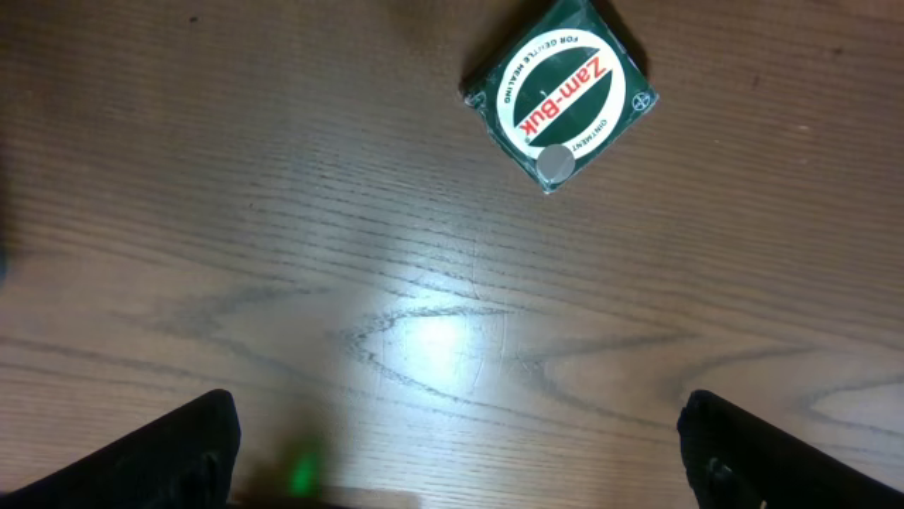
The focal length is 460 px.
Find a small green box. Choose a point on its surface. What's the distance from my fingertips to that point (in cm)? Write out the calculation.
Where the fingertips would meet: pixel (451, 417), depth ≈ 9.5 cm
Small green box: pixel (560, 98), depth ≈ 19.7 cm
Forward = object depth - fingertip depth = 19.7 - 9.5 = 10.2 cm
Right of the fingertips ≈ 4.6 cm
Down from the fingertips ≈ -10.1 cm
Straight-line distance = sqrt(forward^2 + right^2 + down^2) = sqrt(10.2^2 + 4.6^2 + (-10.1)^2) = 15.1 cm
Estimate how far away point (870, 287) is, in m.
0.272
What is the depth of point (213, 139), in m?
0.223
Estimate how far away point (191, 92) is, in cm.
21.4
